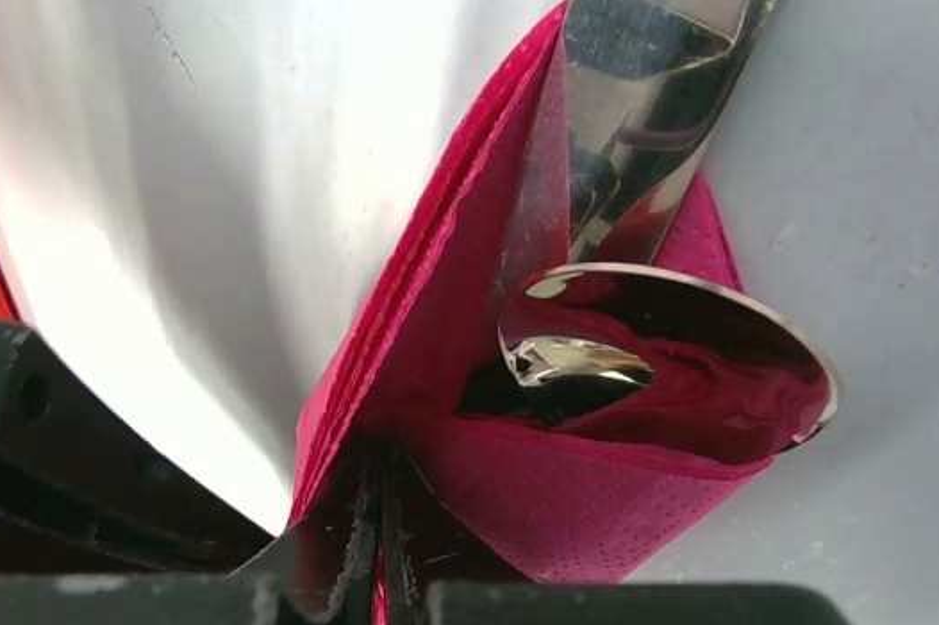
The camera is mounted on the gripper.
Depth to the shiny metal utensil at [711, 377], please. (Unit: metres)
0.085
Can u tell how long the shiny metal utensil at [711, 377] is
(Unit: metres)
0.042
